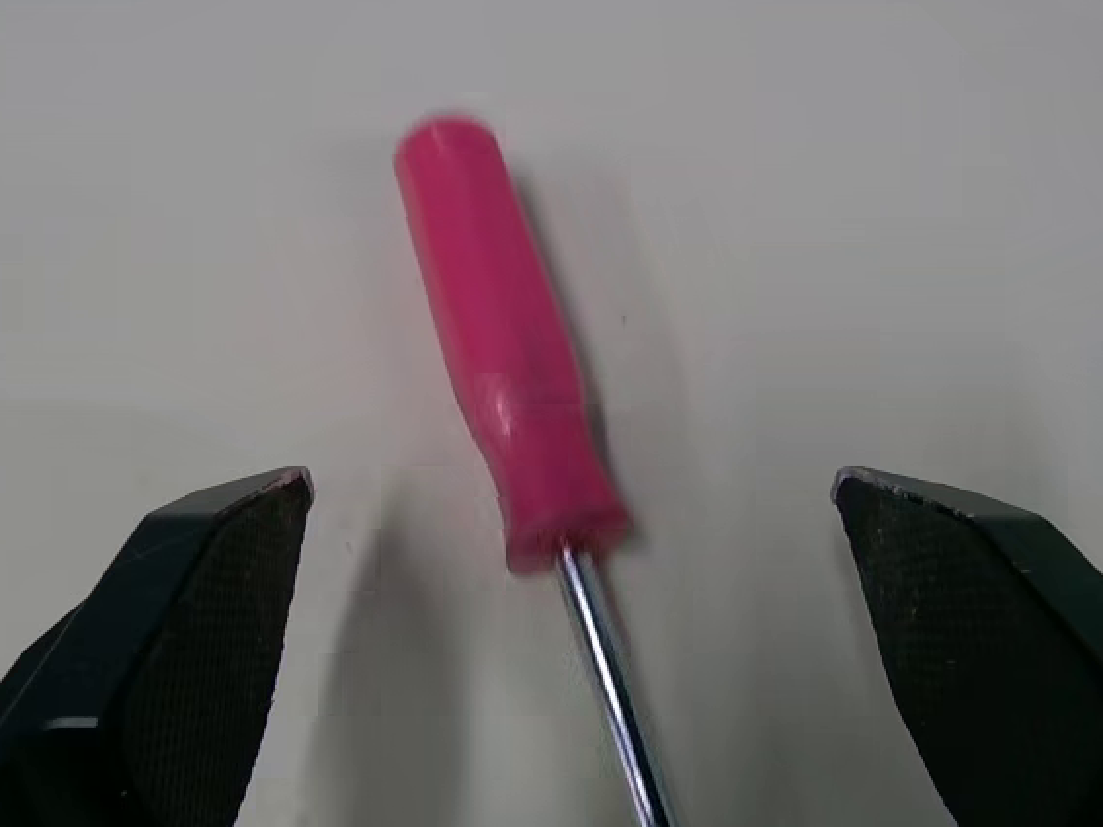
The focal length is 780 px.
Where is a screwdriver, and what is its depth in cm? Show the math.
Location: (508, 348)
Edge pixels: (503, 526), (613, 492)
Size in pixels = sqrt((613 - 503)^2 + (526 - 492)^2) = 115 px
Physical size ≈ 1.7 cm
Depth = focal length * physical size / size in pixels = 780 * 1.7 / 115 = 11.5 cm
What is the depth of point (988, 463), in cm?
12.4
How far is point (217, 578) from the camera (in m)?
0.070
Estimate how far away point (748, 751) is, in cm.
10.2
